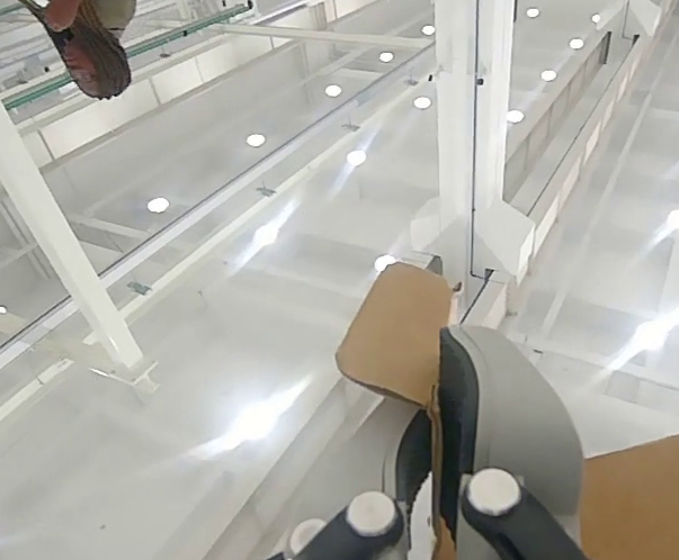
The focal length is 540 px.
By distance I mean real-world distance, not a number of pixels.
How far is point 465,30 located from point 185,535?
5125mm

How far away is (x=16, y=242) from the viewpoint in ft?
18.259

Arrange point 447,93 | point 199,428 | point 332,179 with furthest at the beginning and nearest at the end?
1. point 332,179
2. point 447,93
3. point 199,428

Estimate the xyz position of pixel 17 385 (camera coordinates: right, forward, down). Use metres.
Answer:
(-2.623, 4.682, 0.870)

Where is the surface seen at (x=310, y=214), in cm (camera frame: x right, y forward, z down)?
(-24.5, 629.5, -71.0)

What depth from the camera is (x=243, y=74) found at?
7503 mm

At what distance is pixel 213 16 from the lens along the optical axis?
21.997ft

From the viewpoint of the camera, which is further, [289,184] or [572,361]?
[289,184]

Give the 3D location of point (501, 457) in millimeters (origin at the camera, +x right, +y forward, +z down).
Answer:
(29, 90, 31)

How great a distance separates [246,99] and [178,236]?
2.436m

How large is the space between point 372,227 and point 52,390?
11.425 ft

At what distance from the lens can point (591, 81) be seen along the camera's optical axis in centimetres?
760.7

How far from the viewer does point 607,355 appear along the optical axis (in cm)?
480.1

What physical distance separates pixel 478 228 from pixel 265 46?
375.5 centimetres

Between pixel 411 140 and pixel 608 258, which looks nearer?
pixel 608 258

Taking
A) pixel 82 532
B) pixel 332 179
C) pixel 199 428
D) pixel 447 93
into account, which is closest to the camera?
pixel 82 532

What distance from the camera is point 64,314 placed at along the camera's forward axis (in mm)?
4868

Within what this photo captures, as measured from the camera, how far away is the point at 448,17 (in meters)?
5.561

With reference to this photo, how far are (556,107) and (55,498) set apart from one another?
7036mm

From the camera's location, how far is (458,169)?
5594 mm

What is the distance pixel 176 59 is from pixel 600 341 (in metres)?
5.427

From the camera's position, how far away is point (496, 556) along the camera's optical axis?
7.5 cm

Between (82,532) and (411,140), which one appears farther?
(411,140)
